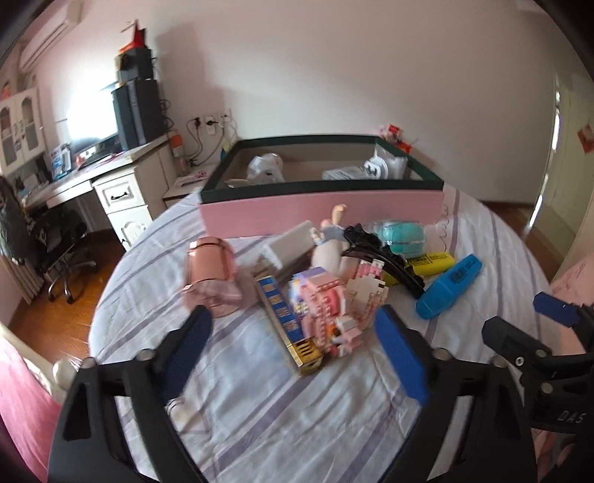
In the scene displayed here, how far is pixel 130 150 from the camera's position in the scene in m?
0.901

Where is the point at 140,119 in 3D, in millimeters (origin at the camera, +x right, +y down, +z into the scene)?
(-768, -635, 848)

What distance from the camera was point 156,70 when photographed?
0.916 meters

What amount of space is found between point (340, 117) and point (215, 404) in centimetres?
147.9

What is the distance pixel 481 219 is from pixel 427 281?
18.8 cm

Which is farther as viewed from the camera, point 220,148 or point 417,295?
point 220,148

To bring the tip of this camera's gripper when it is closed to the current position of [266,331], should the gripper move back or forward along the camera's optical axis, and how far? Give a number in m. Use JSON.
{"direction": "forward", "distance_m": 0.027}

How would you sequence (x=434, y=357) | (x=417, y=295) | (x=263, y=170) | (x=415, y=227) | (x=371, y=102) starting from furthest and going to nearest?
1. (x=371, y=102)
2. (x=263, y=170)
3. (x=415, y=227)
4. (x=417, y=295)
5. (x=434, y=357)

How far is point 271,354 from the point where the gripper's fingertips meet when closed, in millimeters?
43

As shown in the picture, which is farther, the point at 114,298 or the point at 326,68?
the point at 326,68

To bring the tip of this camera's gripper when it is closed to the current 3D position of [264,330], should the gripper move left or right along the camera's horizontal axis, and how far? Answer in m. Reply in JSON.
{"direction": "left", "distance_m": 0.020}

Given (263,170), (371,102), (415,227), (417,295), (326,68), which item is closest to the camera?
(417,295)

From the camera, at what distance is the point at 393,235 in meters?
0.188

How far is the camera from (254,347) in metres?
0.147

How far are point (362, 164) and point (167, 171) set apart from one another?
1127mm

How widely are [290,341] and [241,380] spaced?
0.043 m

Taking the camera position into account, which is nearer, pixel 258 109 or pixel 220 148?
pixel 258 109

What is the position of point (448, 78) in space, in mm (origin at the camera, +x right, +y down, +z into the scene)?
(1129, -1192, 1012)

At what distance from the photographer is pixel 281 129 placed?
1.274m

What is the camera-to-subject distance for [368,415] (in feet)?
0.334

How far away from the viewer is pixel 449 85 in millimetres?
1042

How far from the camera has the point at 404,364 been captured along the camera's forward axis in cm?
7.1

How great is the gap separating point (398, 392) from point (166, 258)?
9.77 inches

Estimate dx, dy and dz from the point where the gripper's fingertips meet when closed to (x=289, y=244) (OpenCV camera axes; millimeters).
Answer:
(-2, -35, 54)

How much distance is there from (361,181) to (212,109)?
4.315 feet

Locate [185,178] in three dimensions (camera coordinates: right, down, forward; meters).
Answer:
(-0.599, -0.371, 1.161)

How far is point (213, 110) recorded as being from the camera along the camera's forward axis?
115.5 cm
